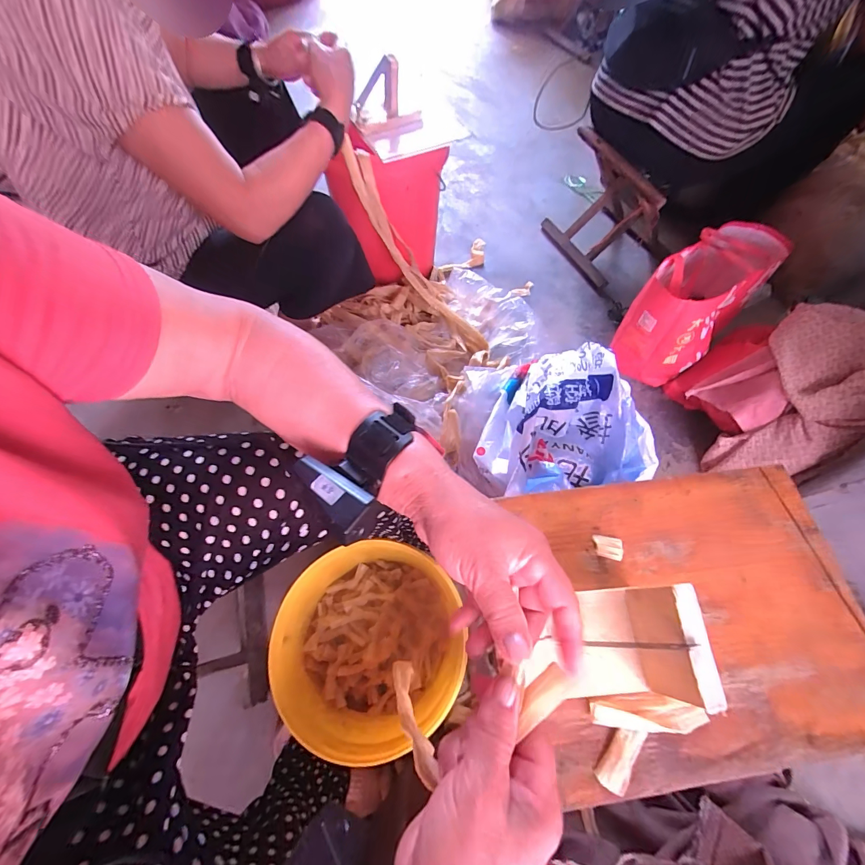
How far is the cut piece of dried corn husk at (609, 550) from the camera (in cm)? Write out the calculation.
Edge pixels: (594, 548), (623, 548)
True size ≈ 2.8 cm
Apparent size = 623 - 594 = 29 px
Focal length ≈ 370 px
Distance from the camera = focal length × true size / apparent size = 370 × 2.8 / 29 = 35.7 cm
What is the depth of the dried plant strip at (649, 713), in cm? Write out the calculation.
Edge pixels: (589, 711), (708, 716)
True size ≈ 9.6 cm
Apparent size = √((708 - 589)² + (716 - 711)²) = 119 px
Distance from the camera = focal length × true size / apparent size = 370 × 9.6 / 119 = 29.8 cm
